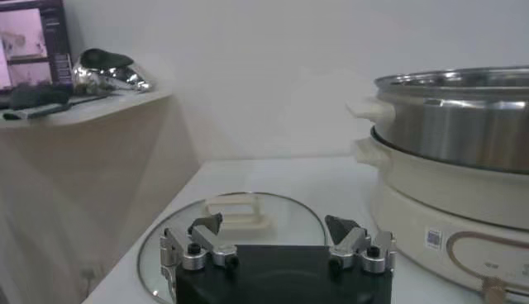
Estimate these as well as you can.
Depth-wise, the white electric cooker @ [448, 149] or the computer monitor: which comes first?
The white electric cooker is nearer.
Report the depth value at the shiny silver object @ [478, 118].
I'd estimate 0.243 m.
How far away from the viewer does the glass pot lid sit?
About 0.423 m from the camera.
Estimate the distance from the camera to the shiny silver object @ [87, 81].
Roughly 0.679 m.
